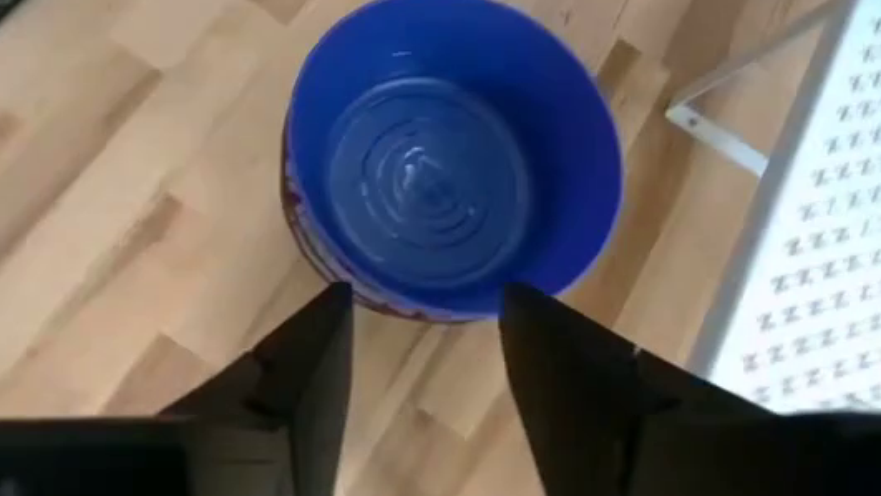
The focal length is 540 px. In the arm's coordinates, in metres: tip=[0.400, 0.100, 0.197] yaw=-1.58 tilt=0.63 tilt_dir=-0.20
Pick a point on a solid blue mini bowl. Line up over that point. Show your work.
Solid blue mini bowl: at (455, 158)
Spot straight below the gripper: (350, 335)
Gap right in the image: about 0.030 m
Gap up in the image: about 0.064 m
Image right, in the arm's axes = (cos(yaw), sin(yaw)) = (cos(-1.58), sin(-1.58)) = (-0.009, -1.000)
Image up, in the arm's axes = (-sin(yaw), cos(yaw)) = (1.000, -0.009)
Move = gap right * image right + gap up * image up = 0.030 * (-0.009, -1.000) + 0.064 * (1.000, -0.009) = (0.064, -0.031) m
Goal = tip + move = (0.400, 0.100) + (0.064, -0.031) = (0.464, 0.069) m
Length of the move = sqrt(0.064^2 + (-0.031)^2) = 0.071 m
Already lined up (within 0.02 m)? 0.071 >= 0.02, so no
